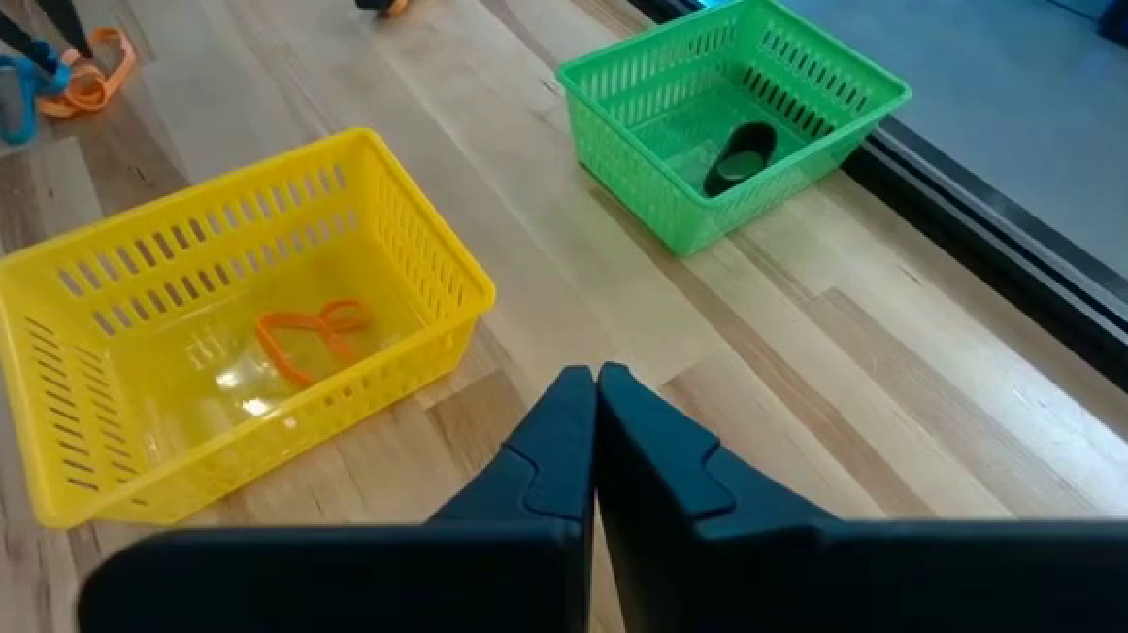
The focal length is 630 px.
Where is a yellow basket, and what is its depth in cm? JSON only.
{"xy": [129, 303], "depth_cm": 26.2}
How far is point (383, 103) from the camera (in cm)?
37.7
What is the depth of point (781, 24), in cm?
36.0
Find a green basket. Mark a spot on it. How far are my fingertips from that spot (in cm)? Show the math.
Where the fingertips would meet: at (601, 391), depth ≈ 10.9 cm
Green basket: at (736, 66), depth ≈ 39.0 cm
Ahead = object depth − fingertip depth = 39.0 − 10.9 = 28.1 cm
Right of the fingertips ≈ 11.1 cm
Down from the fingertips ≈ -15.3 cm
Distance = √(ahead² + right² + down²) = √(28.1² + 11.1² + (-15.3)²) = 33.9 cm
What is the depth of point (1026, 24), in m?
2.124
